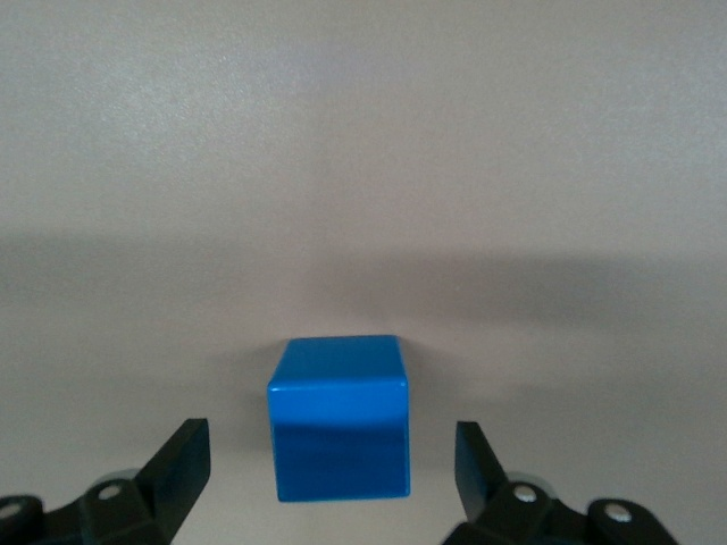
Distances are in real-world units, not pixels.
How far does the spot at pixel (368, 411) sit from the spot at pixel (382, 66)? Reply in plain English.
Answer: distance from the spot at pixel (382, 66) to the spot at pixel (368, 411) is roughly 137 mm
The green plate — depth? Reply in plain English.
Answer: I don't see a green plate.
Measure the spot at pixel (677, 219) to the spot at pixel (16, 378), straight line. Reply in plain English.
Answer: The spot at pixel (677, 219) and the spot at pixel (16, 378) sit about 314 mm from each other.
Point to the blue cube.
Answer: (339, 419)
